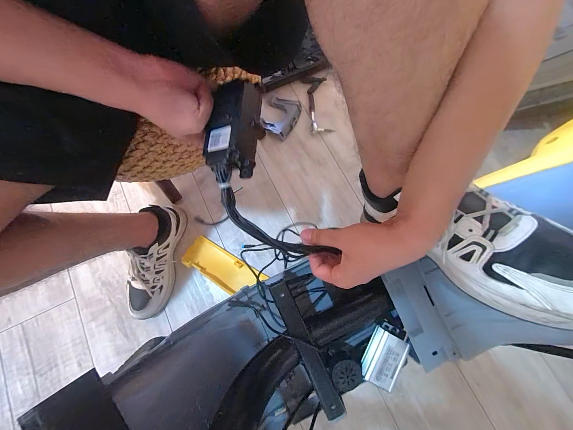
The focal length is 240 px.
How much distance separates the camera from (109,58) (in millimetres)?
240

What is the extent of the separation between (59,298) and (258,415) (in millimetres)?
630

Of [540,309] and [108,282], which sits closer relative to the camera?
[540,309]

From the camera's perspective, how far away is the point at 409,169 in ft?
0.83

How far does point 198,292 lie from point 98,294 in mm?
258

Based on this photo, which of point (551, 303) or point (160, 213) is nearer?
point (551, 303)

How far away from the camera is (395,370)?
1.261 feet

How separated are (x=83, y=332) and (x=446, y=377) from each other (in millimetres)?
893

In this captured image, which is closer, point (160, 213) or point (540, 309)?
point (540, 309)

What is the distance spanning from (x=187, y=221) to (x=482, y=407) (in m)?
0.86

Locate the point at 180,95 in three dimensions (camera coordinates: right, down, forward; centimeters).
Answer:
(-11.4, -12.9, 26.0)

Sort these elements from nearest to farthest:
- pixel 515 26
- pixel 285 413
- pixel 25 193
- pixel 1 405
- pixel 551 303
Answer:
pixel 515 26 < pixel 551 303 < pixel 25 193 < pixel 285 413 < pixel 1 405

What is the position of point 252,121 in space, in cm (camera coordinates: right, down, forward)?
(-4.0, -11.0, 28.4)

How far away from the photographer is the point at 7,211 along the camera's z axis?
28.6cm

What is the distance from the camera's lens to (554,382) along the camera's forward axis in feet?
1.88

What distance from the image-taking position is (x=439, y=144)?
0.702 ft

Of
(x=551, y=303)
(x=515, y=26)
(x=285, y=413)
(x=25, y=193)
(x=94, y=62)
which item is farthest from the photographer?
(x=285, y=413)

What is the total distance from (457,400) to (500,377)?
0.396 ft

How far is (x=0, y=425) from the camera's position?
21.40 inches

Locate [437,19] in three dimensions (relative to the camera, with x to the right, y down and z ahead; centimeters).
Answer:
(9.0, -11.7, 14.4)

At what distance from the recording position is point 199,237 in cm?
66.0

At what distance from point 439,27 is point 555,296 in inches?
9.27

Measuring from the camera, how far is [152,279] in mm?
570
